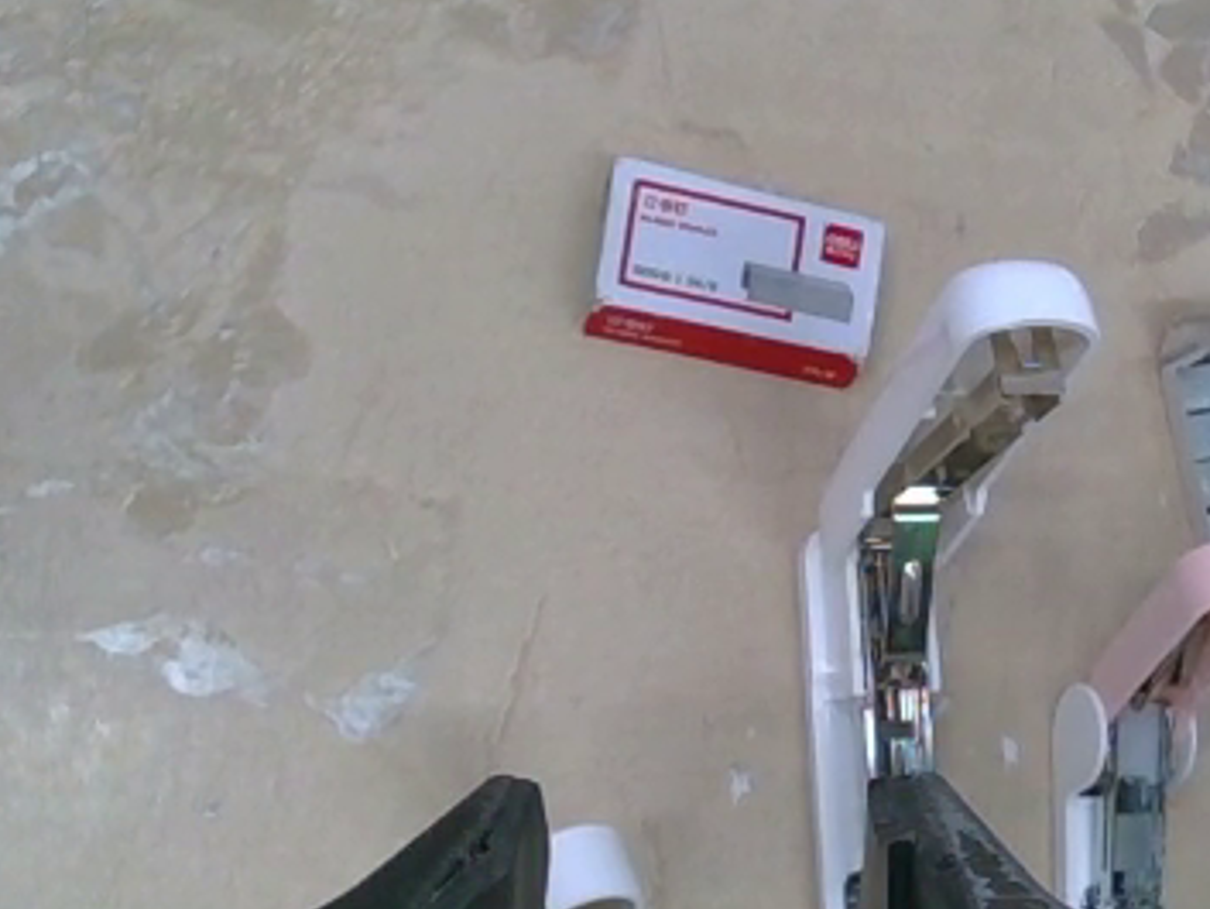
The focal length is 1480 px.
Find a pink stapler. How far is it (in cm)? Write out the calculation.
Pixel: (1126, 732)
Edges: (1065, 696), (1196, 747)
Apparent span = √((1196 − 1065)² + (747 − 696)²) = 141 px
Actual span ≈ 3.5 cm
Depth = focal length × actual span / apparent span = 1480 × 3.5 / 141 = 36.7 cm
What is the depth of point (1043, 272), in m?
0.267
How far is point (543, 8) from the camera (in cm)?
36.4
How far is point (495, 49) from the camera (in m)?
0.359
